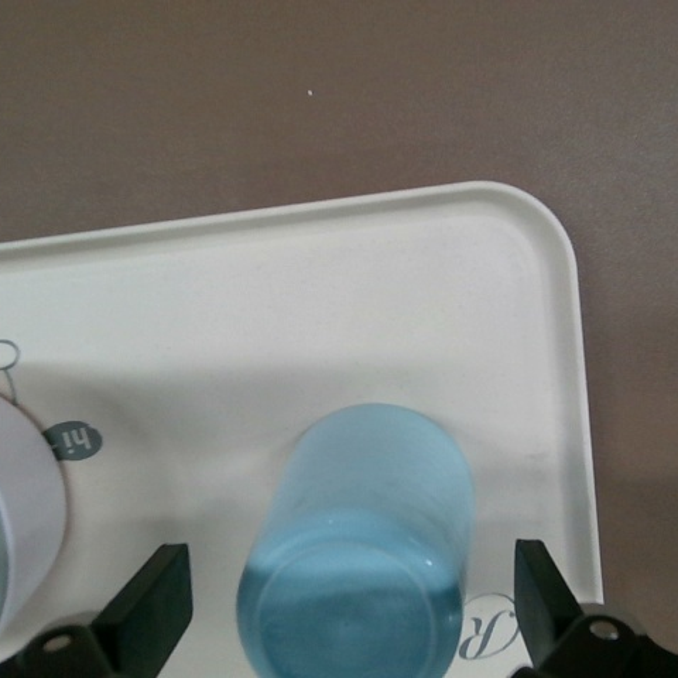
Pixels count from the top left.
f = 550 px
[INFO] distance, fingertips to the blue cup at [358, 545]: 42 millimetres
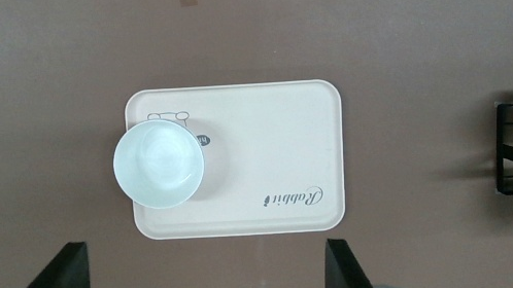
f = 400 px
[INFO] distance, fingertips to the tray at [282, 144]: 419 millimetres
